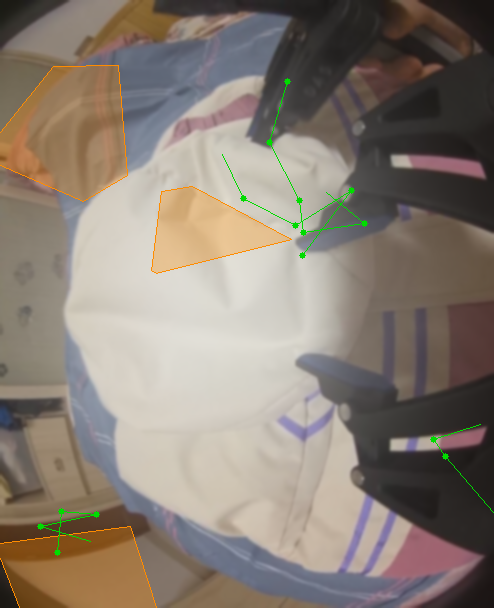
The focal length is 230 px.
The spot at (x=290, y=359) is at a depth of 113 millimetres.
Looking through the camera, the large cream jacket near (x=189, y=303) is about 117 millimetres away.
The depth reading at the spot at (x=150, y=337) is 127 millimetres.
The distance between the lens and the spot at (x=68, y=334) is 566 millimetres.
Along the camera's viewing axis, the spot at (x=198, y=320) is 117 millimetres out.
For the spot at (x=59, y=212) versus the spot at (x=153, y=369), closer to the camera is the spot at (x=153, y=369).
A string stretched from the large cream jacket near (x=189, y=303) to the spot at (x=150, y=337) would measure 34 millimetres.
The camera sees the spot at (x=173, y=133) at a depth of 205 millimetres.
